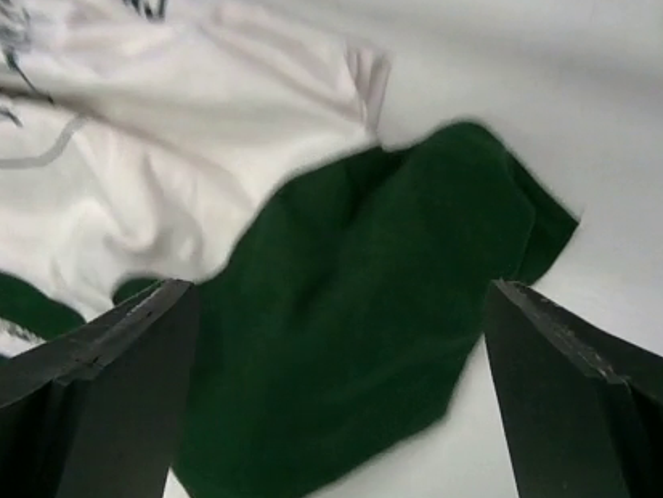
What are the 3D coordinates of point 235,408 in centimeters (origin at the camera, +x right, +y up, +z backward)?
(-4.7, -7.7, -31.4)

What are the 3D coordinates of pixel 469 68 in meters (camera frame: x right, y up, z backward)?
(0.081, 0.106, -0.363)

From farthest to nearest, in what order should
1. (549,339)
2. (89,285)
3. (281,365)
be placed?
(89,285) > (281,365) > (549,339)

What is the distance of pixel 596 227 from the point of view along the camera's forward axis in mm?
358

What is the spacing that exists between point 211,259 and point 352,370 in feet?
0.31

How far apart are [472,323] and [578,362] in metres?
0.23

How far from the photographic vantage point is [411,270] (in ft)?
1.02

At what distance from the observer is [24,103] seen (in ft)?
1.05

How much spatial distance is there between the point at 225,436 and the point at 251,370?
0.03 m

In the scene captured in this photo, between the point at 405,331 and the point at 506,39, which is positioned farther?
the point at 506,39

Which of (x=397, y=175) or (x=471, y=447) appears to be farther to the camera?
(x=471, y=447)

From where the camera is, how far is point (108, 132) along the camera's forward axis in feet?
1.05

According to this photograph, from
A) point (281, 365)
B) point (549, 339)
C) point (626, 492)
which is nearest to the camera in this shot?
point (626, 492)

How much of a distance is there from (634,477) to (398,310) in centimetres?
23.6

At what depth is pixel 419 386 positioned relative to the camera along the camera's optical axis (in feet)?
1.08

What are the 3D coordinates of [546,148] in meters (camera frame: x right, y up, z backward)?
(0.124, 0.058, -0.360)

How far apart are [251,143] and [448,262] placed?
0.412 ft

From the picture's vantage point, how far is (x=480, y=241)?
316 mm

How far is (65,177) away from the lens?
13.29 inches

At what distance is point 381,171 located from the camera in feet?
1.09

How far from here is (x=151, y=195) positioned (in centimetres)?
32.3

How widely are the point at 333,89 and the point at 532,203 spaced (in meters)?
0.12
